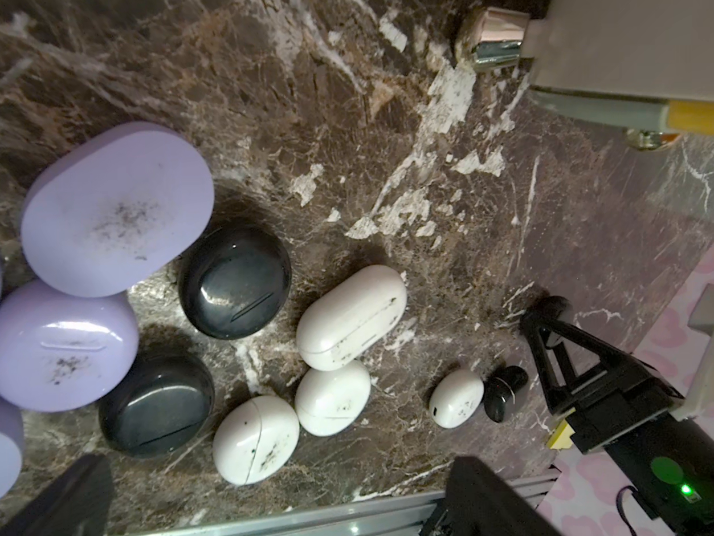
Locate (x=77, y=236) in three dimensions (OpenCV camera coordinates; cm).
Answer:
(-8.0, -0.8, 9.6)

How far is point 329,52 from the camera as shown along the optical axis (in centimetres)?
15.2

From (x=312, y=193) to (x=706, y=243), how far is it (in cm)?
67.5

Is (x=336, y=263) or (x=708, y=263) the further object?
(x=708, y=263)

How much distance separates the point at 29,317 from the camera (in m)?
0.102

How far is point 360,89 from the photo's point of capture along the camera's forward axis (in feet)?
0.553

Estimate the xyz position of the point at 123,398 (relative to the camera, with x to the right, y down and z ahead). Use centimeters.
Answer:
(-9.2, 4.8, 13.6)

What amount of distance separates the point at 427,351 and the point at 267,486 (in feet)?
0.470

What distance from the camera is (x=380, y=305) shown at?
20.2cm

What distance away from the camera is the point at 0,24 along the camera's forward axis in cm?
8.5

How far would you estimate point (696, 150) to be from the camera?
1.474ft

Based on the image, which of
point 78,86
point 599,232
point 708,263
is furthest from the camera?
point 708,263

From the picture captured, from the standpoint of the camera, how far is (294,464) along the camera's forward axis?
0.849ft

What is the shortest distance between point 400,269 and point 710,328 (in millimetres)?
223

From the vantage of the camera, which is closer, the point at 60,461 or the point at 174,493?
the point at 60,461

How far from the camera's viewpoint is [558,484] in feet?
2.533

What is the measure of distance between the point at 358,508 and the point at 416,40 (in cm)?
33.8

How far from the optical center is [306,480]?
277mm

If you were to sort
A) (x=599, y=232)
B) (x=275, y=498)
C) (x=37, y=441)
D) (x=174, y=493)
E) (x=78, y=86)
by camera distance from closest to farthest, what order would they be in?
(x=78, y=86) → (x=37, y=441) → (x=174, y=493) → (x=275, y=498) → (x=599, y=232)

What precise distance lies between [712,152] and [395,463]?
1.464 feet

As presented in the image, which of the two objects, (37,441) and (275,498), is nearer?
(37,441)

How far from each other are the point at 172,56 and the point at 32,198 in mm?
62

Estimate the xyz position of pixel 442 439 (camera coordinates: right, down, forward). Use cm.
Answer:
(7.5, 15.1, 38.9)
